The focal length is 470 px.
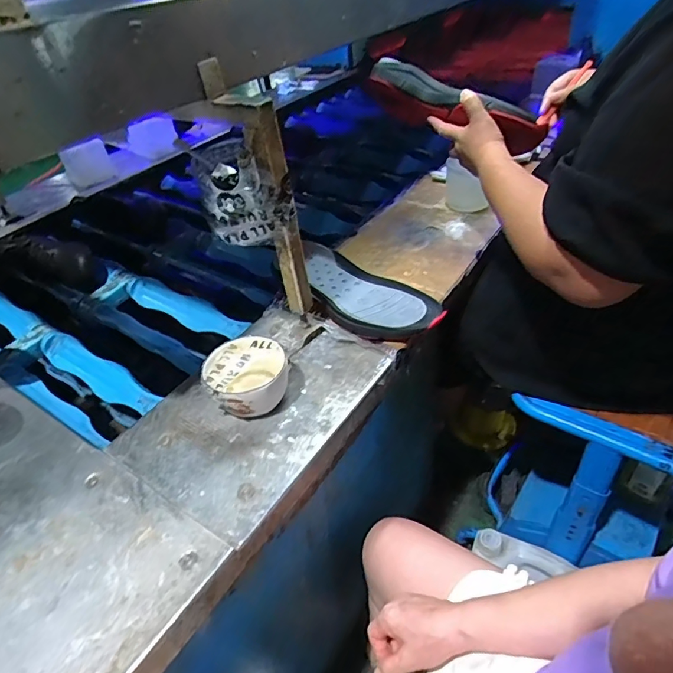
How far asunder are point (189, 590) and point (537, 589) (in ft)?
1.09

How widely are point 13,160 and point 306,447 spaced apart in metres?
0.40

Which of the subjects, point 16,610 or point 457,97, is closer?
point 16,610

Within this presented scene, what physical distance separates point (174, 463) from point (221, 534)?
0.383 feet

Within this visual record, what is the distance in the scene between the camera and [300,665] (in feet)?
2.60

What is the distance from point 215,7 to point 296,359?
69.2 cm

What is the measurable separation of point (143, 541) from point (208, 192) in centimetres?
39.2

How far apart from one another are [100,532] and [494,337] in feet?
1.97

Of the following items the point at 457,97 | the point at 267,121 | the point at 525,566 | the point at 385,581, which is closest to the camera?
the point at 267,121

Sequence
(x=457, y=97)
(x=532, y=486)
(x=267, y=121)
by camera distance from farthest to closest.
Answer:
(x=532, y=486) > (x=457, y=97) > (x=267, y=121)

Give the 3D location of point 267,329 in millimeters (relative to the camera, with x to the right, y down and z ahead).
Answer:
(-108, -11, 739)

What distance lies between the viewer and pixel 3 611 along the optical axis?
44.7 centimetres

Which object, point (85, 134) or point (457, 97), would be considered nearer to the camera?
point (85, 134)

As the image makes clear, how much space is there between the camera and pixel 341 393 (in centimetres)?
61.1

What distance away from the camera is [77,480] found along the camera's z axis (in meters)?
0.55

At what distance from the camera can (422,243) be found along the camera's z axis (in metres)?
0.86

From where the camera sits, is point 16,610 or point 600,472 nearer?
point 16,610

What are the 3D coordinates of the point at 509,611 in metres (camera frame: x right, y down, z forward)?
(0.168, 0.268, 0.456)

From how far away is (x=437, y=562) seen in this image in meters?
0.59

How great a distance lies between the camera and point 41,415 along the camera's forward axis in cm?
63.9

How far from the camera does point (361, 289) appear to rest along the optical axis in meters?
0.74

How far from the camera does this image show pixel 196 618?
0.45 m

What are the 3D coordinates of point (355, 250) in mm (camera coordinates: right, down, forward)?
(34, -159, 866)
